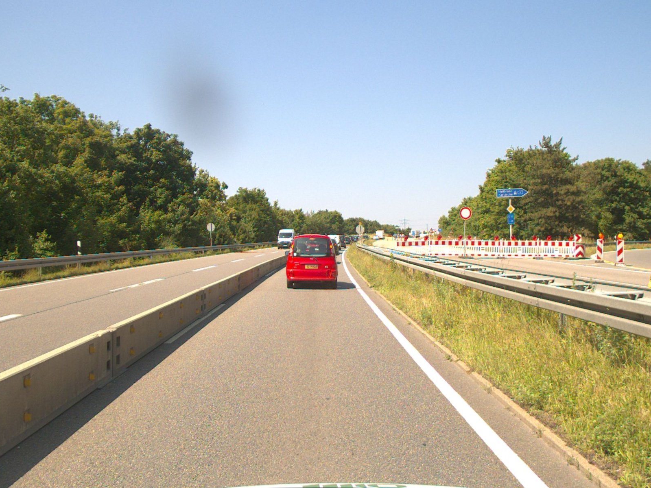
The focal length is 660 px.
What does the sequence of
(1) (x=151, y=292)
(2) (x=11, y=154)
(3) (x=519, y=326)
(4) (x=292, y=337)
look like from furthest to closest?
1. (2) (x=11, y=154)
2. (1) (x=151, y=292)
3. (4) (x=292, y=337)
4. (3) (x=519, y=326)

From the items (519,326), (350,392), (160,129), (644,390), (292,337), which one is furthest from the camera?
(160,129)

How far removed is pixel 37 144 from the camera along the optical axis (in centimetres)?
3669

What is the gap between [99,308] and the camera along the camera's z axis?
14.4 meters

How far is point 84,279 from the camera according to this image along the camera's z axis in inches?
953

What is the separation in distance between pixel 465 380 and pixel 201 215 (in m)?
66.3

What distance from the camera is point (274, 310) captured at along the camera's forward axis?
14.3 m

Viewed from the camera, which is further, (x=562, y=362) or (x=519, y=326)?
(x=519, y=326)

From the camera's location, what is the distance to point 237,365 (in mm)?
8075

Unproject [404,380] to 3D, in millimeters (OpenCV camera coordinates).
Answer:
(880, 1442, 7317)

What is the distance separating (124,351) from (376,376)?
9.45 ft

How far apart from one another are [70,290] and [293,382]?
13.8m

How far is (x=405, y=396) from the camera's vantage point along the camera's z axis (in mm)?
6468

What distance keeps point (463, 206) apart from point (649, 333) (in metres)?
35.2

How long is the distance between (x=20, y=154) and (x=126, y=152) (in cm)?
2973

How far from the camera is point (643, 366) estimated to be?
6123 millimetres

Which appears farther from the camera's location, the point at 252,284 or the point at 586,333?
the point at 252,284

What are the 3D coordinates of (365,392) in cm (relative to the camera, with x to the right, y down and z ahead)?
(41, 145, 673)

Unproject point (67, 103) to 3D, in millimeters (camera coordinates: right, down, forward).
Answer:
(-24067, -12446, 60978)

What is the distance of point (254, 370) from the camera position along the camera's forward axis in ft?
25.4

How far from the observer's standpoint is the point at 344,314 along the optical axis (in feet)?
45.1

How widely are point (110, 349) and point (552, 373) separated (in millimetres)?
4583

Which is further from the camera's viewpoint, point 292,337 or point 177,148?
point 177,148
